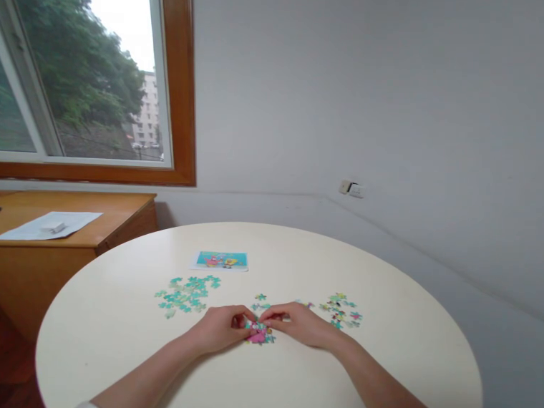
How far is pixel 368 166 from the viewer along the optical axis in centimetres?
127.1

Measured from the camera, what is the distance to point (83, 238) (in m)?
0.639

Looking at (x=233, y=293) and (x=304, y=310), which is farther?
(x=233, y=293)

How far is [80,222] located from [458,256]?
128.3 cm

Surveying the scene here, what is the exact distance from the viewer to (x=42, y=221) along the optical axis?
694 mm

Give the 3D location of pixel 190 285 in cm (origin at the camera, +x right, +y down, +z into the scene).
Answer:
(-17.4, 23.0, 44.5)

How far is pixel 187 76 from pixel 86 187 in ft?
3.263

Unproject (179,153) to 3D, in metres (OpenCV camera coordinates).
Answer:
(-0.550, -0.394, 1.333)

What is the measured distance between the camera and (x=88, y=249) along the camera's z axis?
624mm

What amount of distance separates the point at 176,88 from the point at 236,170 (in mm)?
617

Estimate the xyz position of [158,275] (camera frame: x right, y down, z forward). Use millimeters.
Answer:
(-257, 213, 463)

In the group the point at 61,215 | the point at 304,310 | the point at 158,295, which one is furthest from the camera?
the point at 61,215

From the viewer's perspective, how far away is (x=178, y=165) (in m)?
1.356

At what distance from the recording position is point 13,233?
0.600 metres

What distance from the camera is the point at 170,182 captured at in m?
1.382

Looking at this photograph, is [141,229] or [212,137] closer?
[141,229]

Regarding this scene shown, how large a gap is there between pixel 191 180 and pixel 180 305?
3.809 feet

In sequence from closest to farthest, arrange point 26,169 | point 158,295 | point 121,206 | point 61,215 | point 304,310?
point 304,310
point 158,295
point 61,215
point 121,206
point 26,169

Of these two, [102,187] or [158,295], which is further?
[102,187]

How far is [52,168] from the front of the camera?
1.206m

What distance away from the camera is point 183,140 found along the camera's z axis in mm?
1306

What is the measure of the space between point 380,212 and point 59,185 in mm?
1780

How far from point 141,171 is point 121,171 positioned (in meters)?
0.122
